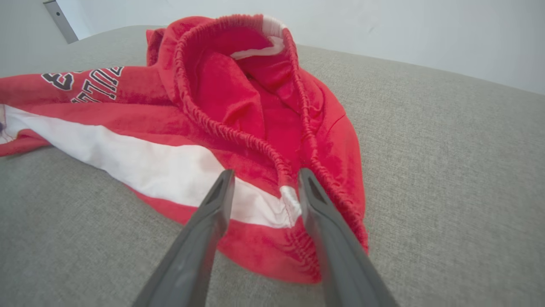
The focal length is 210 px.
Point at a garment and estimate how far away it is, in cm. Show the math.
Position in the image: (184, 117)
Edge pixels: (160, 213), (251, 16)
Size in the image = √((251 − 160)² + (213 − 16)²) = 217 px
Actual size ≈ 15.6 cm
Distance = focal length × actual size ÷ size in the image = 210 × 15.6 ÷ 217 = 15.1 cm
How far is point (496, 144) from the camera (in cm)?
15.8
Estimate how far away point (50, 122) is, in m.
0.161
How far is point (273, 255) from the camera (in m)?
0.109
